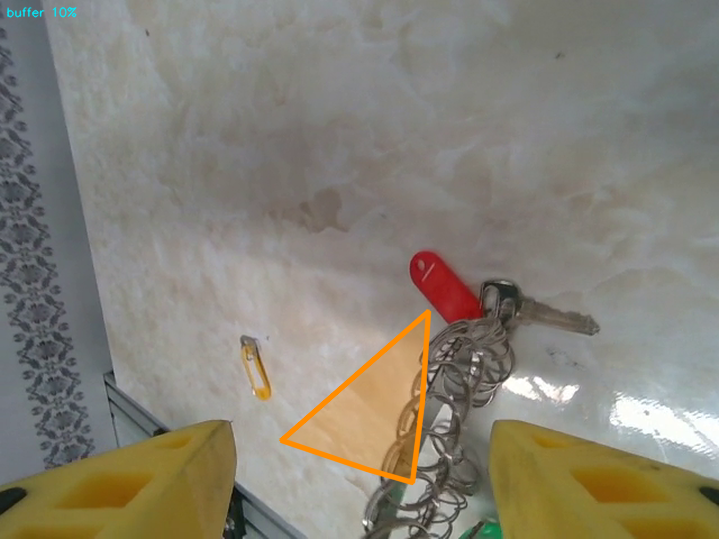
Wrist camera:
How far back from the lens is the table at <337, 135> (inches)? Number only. 10.1
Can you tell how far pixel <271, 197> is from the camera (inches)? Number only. 12.3
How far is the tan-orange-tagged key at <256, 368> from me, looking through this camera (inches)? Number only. 14.5
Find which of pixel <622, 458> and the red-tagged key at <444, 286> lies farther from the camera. red-tagged key at <444, 286>
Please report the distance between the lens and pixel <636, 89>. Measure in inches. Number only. 6.1
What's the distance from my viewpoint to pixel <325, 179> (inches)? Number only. 10.7
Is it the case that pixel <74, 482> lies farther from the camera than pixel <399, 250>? No.
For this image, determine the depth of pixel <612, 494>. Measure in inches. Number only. 2.8
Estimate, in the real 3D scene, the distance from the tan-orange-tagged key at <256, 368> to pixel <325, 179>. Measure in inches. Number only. 7.1
